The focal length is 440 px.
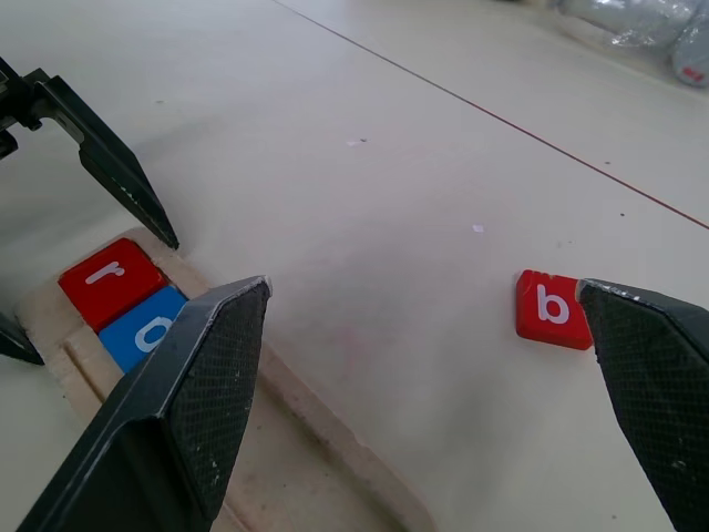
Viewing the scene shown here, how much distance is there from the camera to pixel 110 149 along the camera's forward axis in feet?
0.59

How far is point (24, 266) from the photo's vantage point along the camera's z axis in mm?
186

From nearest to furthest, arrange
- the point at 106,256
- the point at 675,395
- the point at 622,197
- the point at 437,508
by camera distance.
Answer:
the point at 675,395 → the point at 437,508 → the point at 106,256 → the point at 622,197

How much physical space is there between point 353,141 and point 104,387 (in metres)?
0.18

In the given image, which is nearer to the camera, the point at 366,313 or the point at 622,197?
the point at 366,313

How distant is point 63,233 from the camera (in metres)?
0.20

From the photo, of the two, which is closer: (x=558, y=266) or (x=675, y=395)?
(x=675, y=395)

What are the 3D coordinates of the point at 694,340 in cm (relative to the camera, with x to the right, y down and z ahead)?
(5.3, 1.2, 6.6)

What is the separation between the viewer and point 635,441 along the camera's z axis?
79 mm

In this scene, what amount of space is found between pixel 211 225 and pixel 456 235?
0.12m

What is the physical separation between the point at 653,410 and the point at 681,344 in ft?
0.05

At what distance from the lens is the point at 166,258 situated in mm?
182

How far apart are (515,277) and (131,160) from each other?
176 mm

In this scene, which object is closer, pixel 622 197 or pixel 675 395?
pixel 675 395

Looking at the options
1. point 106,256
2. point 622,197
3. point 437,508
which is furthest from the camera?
point 622,197

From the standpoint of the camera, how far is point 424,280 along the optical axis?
19.4cm

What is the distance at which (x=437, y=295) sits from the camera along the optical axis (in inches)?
7.47

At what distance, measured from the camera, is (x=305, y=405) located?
15.3 cm

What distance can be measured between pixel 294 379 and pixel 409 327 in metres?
0.05

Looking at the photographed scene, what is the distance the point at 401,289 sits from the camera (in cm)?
19.0

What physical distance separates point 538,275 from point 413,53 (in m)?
0.23

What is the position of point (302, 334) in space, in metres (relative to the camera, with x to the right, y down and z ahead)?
(-0.018, 0.027, 0.173)

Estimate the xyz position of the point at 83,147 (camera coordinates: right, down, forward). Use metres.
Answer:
(-0.108, -0.047, 0.176)
